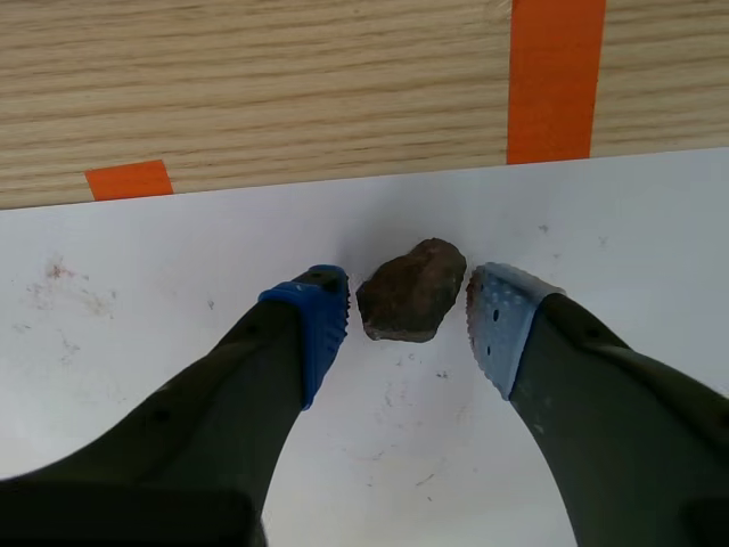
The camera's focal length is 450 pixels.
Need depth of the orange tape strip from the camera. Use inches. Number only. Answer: 4.0
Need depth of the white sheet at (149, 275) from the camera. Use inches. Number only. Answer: 4.7
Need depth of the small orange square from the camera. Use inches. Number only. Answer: 4.3
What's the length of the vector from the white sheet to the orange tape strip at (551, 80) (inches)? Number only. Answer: 4.3
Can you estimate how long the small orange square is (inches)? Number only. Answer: 0.8
